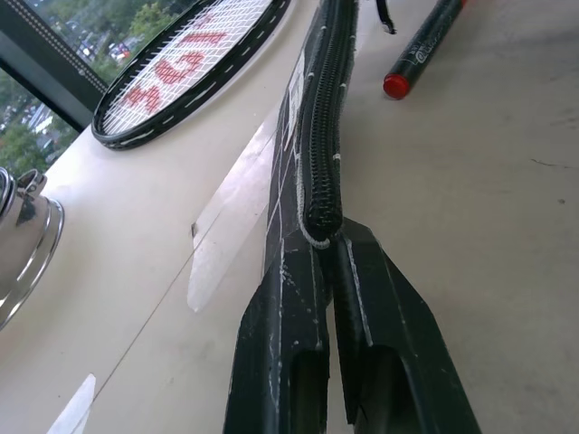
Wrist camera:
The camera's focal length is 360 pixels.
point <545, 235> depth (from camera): 14.3 centimeters
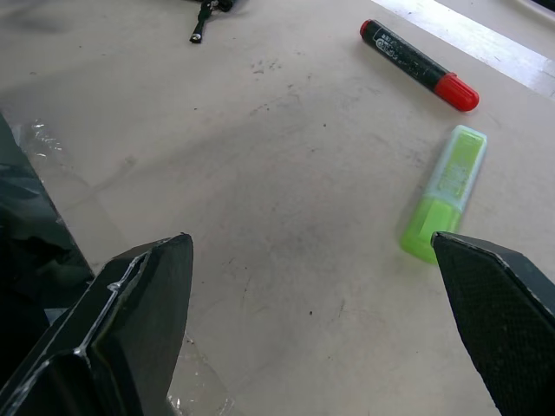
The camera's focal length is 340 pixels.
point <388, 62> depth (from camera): 27.6 centimeters
